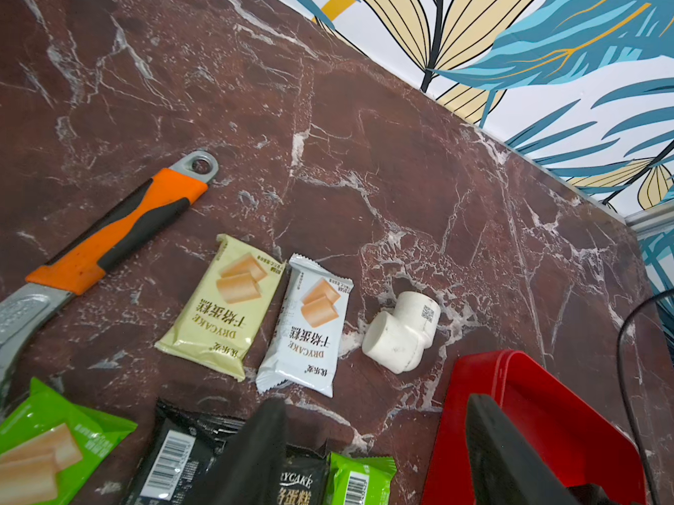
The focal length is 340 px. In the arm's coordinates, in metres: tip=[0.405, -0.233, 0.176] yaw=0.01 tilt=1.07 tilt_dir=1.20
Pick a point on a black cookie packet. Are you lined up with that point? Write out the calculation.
Black cookie packet: at (192, 436)
Where the gripper would land, going straight down: (234, 408)
Offset right in the image ~ -0.023 m
Offset up in the image ~ -0.013 m
Image right, in the arm's axes = (cos(yaw), sin(yaw)) = (cos(0.01), sin(0.01)) = (1.000, 0.010)
Image up, in the arm's axes = (-sin(yaw), cos(yaw)) = (-0.010, 1.000)
Move = offset right * image right + offset up * image up = -0.023 * (1.000, 0.010) + (-0.013) * (-0.010, 1.000) = (-0.023, -0.013) m
New position = tip + move = (0.405, -0.233) + (-0.023, -0.013) = (0.382, -0.246) m
Distance to move = sqrt((-0.023)**2 + (-0.013)**2) = 0.026 m
Lined up (within 0.02 m)? 0.026 >= 0.02, so no
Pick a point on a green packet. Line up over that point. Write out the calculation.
Green packet: at (357, 489)
Where the gripper would land, going straight down: (234, 408)
Offset right in the image ~ 0.081 m
Offset up in the image ~ -0.044 m
Image right, in the arm's axes = (cos(yaw), sin(yaw)) = (cos(0.01), sin(0.01)) = (1.000, 0.010)
Image up, in the arm's axes = (-sin(yaw), cos(yaw)) = (-0.010, 1.000)
Move = offset right * image right + offset up * image up = 0.081 * (1.000, 0.010) + (-0.044) * (-0.010, 1.000) = (0.081, -0.043) m
New position = tip + move = (0.405, -0.233) + (0.081, -0.043) = (0.486, -0.276) m
Distance to move = sqrt(0.081**2 + (-0.043)**2) = 0.092 m
Already lined up (within 0.02 m)? 0.092 >= 0.02, so no
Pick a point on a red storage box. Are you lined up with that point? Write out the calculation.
Red storage box: at (586, 451)
Where the gripper would land, going straight down: (234, 408)
Offset right in the image ~ 0.352 m
Offset up in the image ~ -0.039 m
Image right, in the arm's axes = (cos(yaw), sin(yaw)) = (cos(0.01), sin(0.01)) = (1.000, 0.010)
Image up, in the arm's axes = (-sin(yaw), cos(yaw)) = (-0.010, 1.000)
Move = offset right * image right + offset up * image up = 0.352 * (1.000, 0.010) + (-0.039) * (-0.010, 1.000) = (0.352, -0.035) m
New position = tip + move = (0.405, -0.233) + (0.352, -0.035) = (0.757, -0.268) m
Distance to move = sqrt(0.352**2 + (-0.035)**2) = 0.354 m
Lined up (within 0.02 m)? 0.354 >= 0.02, so no
